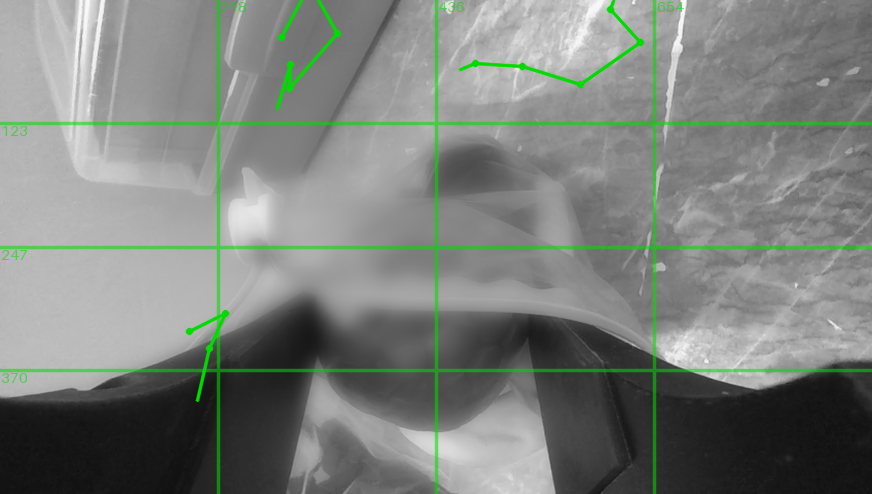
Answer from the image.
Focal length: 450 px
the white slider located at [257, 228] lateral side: left
